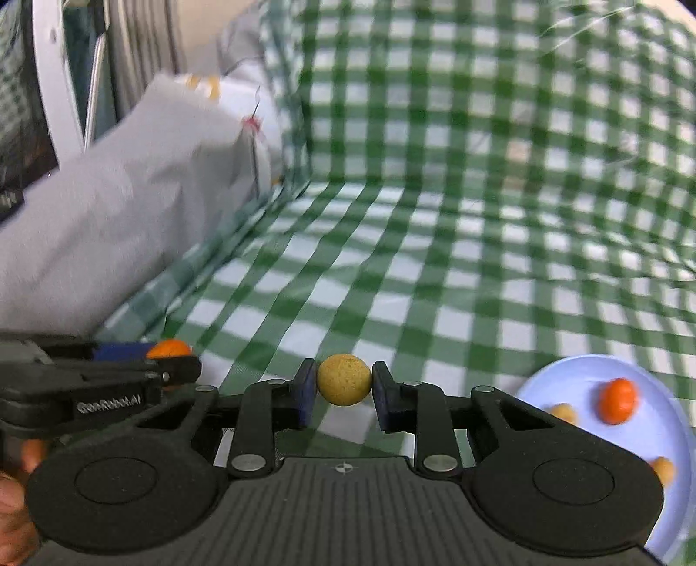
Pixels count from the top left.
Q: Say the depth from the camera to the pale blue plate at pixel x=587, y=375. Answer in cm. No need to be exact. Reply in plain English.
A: Depth: 21 cm.
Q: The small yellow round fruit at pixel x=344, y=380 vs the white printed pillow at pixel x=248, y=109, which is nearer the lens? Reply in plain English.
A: The small yellow round fruit is closer.
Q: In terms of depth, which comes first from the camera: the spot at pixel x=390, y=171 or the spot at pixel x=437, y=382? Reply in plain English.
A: The spot at pixel x=437, y=382 is closer to the camera.
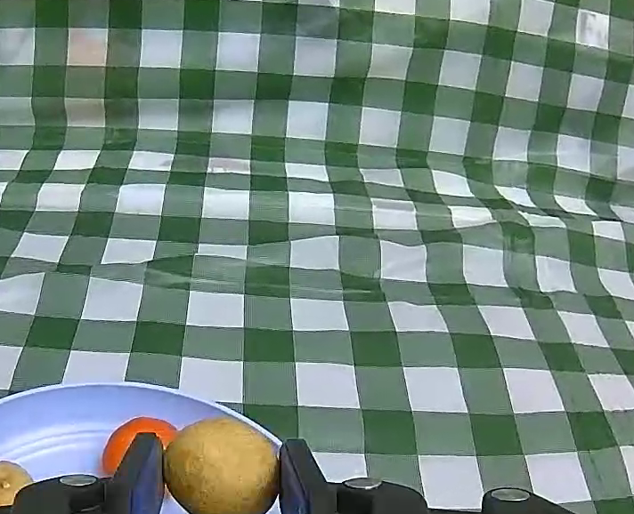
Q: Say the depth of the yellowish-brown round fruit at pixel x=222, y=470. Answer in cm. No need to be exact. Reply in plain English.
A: Depth: 13 cm.
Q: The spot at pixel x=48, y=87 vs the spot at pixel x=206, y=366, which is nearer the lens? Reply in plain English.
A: The spot at pixel x=206, y=366 is closer.
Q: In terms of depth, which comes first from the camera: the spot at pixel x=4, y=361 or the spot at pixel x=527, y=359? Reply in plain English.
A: The spot at pixel x=4, y=361 is closer to the camera.
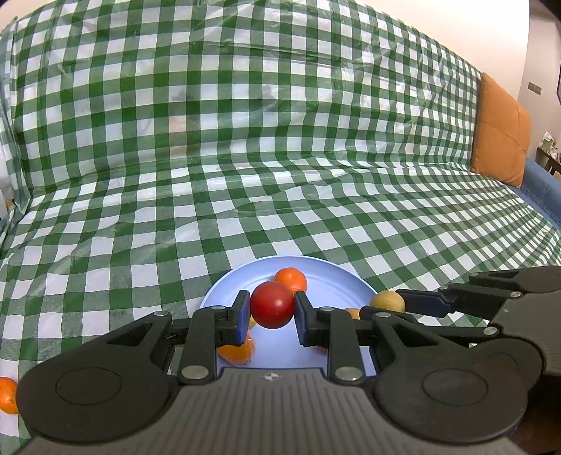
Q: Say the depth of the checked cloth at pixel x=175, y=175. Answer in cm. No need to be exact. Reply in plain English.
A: Depth: 44 cm.
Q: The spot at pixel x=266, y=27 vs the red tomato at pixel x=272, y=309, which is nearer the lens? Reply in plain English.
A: The red tomato at pixel x=272, y=309 is closer.
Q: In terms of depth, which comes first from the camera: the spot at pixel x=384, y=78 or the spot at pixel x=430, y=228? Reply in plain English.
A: The spot at pixel x=430, y=228 is closer to the camera.
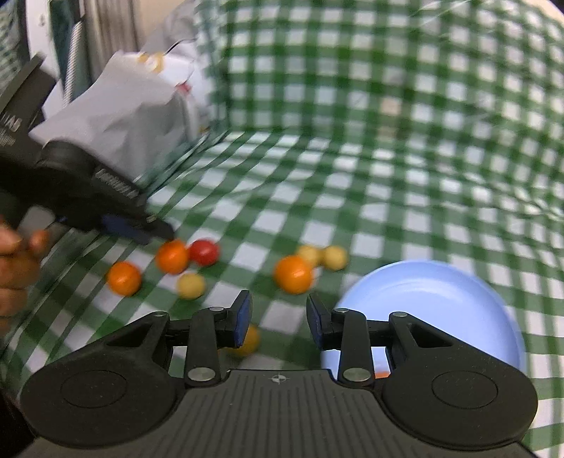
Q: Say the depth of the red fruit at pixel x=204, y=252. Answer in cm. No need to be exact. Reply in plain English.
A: Depth: 27 cm.
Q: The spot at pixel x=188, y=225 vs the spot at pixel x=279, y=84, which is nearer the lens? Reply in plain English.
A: The spot at pixel x=188, y=225 is closer.
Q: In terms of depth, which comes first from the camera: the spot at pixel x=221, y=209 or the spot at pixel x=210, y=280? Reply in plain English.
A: The spot at pixel x=210, y=280 is closer to the camera.
